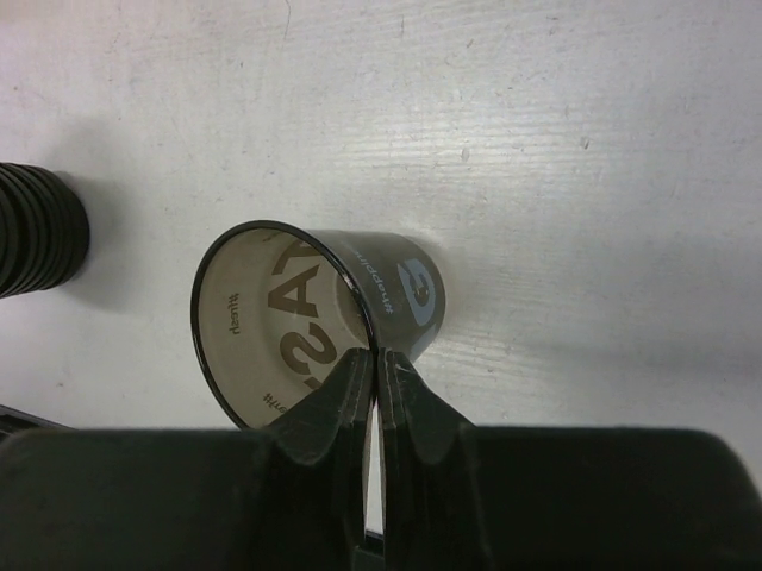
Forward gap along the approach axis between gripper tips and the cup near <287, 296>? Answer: 5 cm.
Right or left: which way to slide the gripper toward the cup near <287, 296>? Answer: Left.
